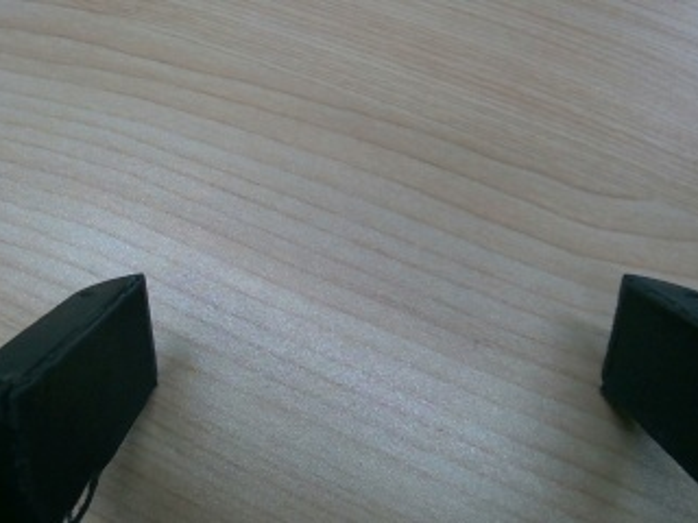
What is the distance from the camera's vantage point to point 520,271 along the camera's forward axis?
109 mm

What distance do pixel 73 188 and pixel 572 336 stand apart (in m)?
0.123

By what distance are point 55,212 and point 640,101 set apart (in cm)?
15.8

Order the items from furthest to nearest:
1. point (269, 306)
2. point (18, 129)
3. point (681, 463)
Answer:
point (18, 129)
point (269, 306)
point (681, 463)

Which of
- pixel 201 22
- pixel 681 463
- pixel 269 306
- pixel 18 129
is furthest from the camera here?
pixel 201 22

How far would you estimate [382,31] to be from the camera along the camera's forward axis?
0.474 ft

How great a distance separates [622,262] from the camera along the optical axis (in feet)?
0.365

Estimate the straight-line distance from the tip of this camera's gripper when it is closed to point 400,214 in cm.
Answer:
1.9

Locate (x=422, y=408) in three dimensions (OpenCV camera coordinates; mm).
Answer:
(15, 30, 96)

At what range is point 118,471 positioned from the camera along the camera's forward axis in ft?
0.293

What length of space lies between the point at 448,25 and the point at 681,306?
112 millimetres

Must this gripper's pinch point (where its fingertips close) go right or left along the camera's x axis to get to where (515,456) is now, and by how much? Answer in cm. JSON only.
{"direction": "right", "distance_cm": 2.6}

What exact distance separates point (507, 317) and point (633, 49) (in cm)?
9.9

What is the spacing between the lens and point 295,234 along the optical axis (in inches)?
4.43

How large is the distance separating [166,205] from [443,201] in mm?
68

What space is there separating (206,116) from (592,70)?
11.1 cm

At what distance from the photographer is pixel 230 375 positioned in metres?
0.098

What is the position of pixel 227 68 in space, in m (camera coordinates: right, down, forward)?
(-0.035, -0.056, 0.136)

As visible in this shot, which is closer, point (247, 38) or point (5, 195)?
point (5, 195)

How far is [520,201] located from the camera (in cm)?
11.8

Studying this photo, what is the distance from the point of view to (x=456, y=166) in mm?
122

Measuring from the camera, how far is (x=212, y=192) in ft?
0.384

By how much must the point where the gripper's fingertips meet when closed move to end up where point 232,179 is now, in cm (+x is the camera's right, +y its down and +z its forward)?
(-3.5, -2.7, 0.6)

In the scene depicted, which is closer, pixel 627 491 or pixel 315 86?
pixel 627 491

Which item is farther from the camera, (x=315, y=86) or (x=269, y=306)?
(x=315, y=86)

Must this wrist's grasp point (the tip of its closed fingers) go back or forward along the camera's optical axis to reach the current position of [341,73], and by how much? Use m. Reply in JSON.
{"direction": "forward", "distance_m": 0.024}

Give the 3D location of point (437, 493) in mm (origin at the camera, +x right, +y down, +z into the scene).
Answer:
(17, 44, 89)
